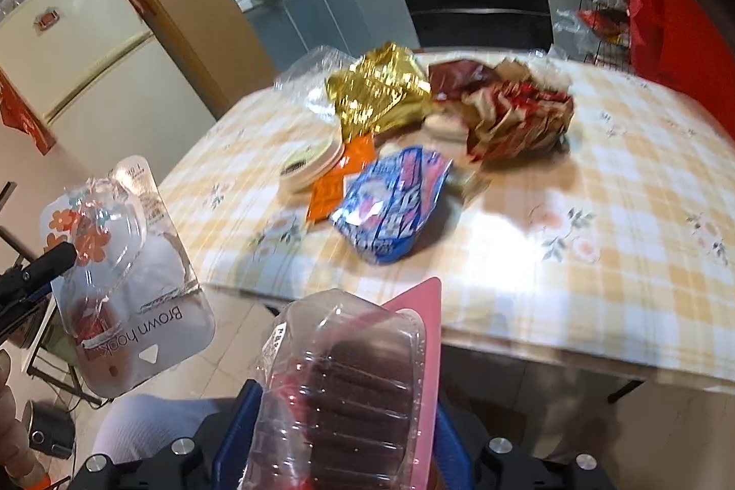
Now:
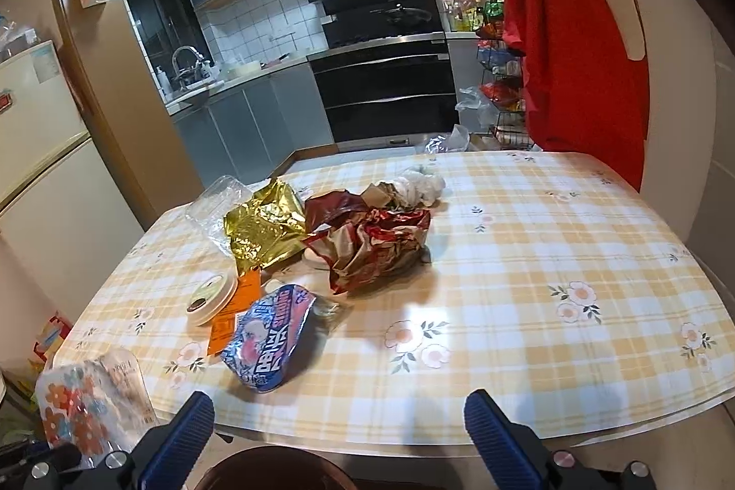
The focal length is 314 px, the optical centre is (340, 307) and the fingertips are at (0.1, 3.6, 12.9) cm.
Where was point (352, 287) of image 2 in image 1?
[491, 157]
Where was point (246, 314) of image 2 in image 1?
[359, 176]
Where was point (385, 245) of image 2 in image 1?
[538, 114]
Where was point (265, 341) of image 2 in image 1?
[389, 203]
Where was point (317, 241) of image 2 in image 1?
[448, 104]
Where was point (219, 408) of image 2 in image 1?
[319, 283]
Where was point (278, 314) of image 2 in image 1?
[404, 174]
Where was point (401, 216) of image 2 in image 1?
[544, 93]
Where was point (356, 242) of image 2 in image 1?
[499, 109]
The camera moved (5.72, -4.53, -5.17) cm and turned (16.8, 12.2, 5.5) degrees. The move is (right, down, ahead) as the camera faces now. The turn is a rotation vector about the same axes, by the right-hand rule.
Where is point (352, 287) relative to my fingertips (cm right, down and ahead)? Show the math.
Match in image 1: (491, 157)
Lens distortion: too large to triangulate
Depth by eye ~ 33.3 cm
Right of the camera = (x - centre x) * depth / focal length = (352 - 340) * 33.3 / 314 = 1.3 cm
Down from the camera = (y - centre y) * depth / focal length = (287 - 307) * 33.3 / 314 = -2.1 cm
Offset = (right, down, depth) - fingertips = (1.3, -2.1, 33.3) - (0.1, 3.6, 12.9) = (1.2, -5.7, 20.4) cm
Between the fingers? no
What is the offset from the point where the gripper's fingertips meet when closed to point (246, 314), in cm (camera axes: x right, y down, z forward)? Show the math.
Match in image 1: (359, 176)
Lens distortion: too large to triangulate
Depth by eye ~ 34.6 cm
Right of the camera ~ -10.8 cm
Down from the camera ~ 0.8 cm
Offset = (right, down, depth) - fingertips = (-10.8, 0.8, 34.6) - (0.1, 3.6, 12.9) = (-10.9, -2.8, 21.7) cm
Between the fingers? no
